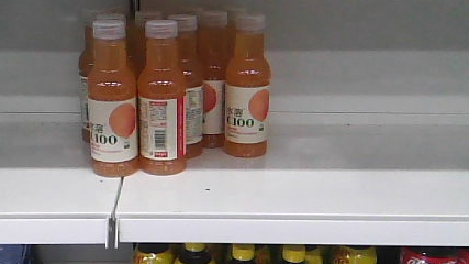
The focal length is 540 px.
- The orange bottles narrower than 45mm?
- no
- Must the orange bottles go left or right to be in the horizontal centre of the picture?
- right
